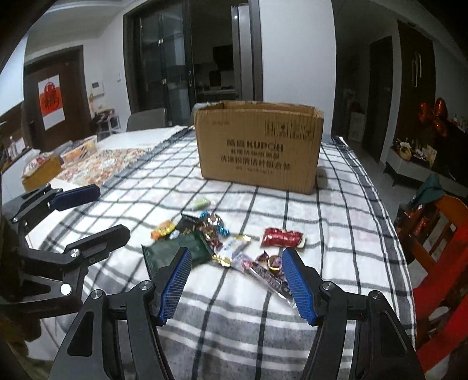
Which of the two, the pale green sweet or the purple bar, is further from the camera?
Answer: The pale green sweet sits farther back.
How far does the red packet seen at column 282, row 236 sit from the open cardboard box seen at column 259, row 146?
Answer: I'd say 16.1 cm.
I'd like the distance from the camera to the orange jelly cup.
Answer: About 25.4 cm.
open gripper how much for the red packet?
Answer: It measures about 2.5 cm.
